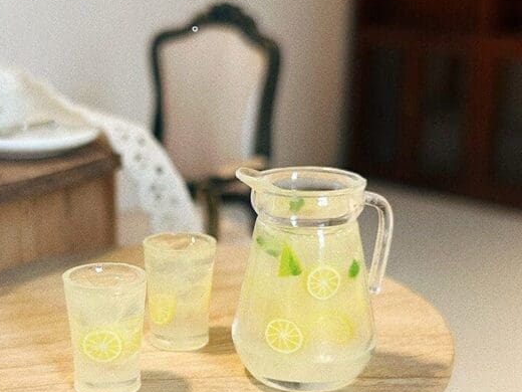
**Question:** Quick check: how far is the drinking glass at (105, 328) from the spot at pixel (28, 338)? Measure in centimeters.
**Answer:** In the real scene, the drinking glass at (105, 328) and the spot at pixel (28, 338) are separated by 1.8 cm, point to point.

**Question:** Which is farther out, the white cloth at (125, 141) or the drinking glass at (105, 328)?
**Answer:** Depth comparison of the white cloth at (125, 141) and the drinking glass at (105, 328): the farther is the white cloth.

**Question:** If you measured from the camera, how much farther would the white ceramic plate at (16, 143) be than the glass pitcher at (308, 277)? Measure in centimeters.
**Answer:** Compared with the glass pitcher at (308, 277), the white ceramic plate at (16, 143) is farther from the lens by 5.6 cm.

